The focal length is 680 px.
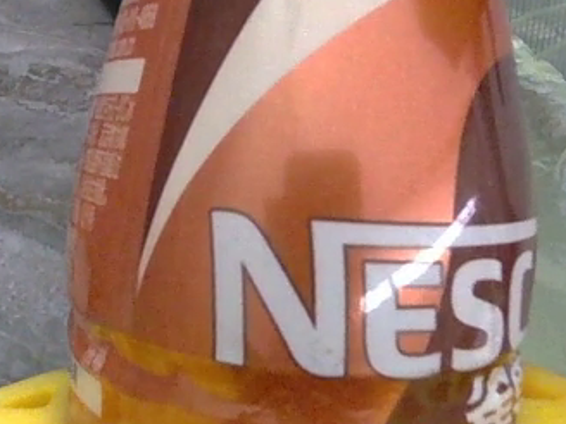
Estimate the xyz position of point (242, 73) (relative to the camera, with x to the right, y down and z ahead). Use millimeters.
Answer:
(-3, -12, 57)

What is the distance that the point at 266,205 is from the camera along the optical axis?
2.24 inches

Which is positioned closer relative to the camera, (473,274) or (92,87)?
(473,274)

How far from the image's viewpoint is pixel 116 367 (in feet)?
0.206

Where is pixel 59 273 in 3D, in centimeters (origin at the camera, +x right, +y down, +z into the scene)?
(-12.8, 3.5, 38.9)

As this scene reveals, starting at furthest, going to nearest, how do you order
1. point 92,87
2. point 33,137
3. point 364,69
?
point 92,87, point 33,137, point 364,69

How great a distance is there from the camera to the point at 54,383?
0.084 m

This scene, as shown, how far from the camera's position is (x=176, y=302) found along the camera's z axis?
59 millimetres

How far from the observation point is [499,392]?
0.214 ft

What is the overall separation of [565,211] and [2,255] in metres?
0.310

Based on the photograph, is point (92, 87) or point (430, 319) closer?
point (430, 319)

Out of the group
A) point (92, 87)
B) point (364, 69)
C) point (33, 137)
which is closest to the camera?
point (364, 69)

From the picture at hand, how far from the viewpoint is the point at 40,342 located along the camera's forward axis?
1.189ft

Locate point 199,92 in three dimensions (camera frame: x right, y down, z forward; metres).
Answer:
(-0.007, -0.010, 0.058)

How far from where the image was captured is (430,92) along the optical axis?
0.194ft

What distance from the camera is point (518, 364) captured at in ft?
0.226

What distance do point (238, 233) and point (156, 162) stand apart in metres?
0.010

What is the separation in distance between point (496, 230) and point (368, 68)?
0.019 metres

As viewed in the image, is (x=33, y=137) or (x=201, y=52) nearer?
(x=201, y=52)

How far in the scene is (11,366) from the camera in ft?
1.140
